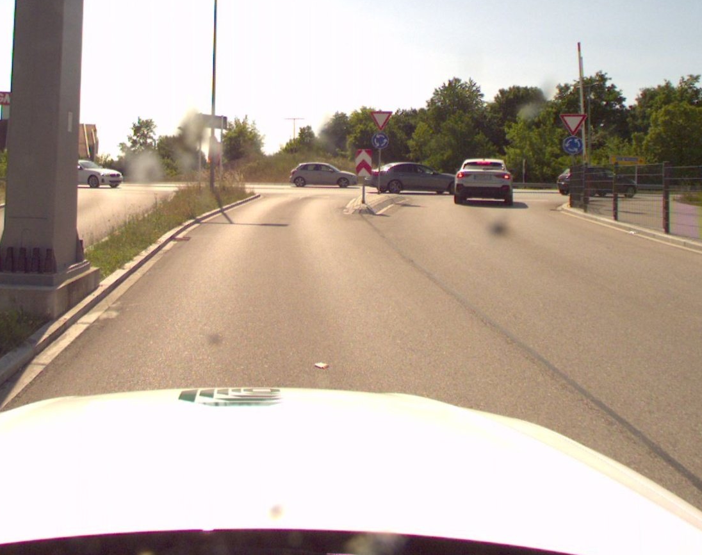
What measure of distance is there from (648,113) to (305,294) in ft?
256

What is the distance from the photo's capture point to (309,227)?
13569mm

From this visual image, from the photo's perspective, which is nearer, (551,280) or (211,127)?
(551,280)

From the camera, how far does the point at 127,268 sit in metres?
7.72

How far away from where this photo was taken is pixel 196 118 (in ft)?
72.4

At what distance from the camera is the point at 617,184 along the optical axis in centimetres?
1547

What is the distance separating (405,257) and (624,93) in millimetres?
78742

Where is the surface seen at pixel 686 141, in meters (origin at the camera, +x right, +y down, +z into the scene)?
(29.39, -12.61, 62.55)

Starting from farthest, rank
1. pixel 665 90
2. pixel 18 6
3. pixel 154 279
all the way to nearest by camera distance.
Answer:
pixel 665 90
pixel 154 279
pixel 18 6

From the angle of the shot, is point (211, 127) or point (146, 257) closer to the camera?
point (146, 257)

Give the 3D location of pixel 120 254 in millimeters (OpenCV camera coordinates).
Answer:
(-3161, -254, 8147)

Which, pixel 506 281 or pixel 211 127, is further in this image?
pixel 211 127

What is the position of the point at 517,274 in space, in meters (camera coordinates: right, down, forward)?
(1.98, -0.10, 8.59)

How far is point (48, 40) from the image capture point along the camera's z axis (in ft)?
17.4

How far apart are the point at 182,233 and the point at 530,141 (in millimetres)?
58569

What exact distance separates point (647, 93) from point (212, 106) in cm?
6893

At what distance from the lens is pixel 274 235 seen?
11.9 meters

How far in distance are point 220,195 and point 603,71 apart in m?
75.3

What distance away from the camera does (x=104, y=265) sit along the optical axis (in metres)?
7.58

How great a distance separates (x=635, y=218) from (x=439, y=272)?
10.6 metres

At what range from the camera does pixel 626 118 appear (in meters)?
77.7

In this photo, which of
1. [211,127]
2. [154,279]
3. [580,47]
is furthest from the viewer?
[580,47]

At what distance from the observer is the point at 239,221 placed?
1444 cm
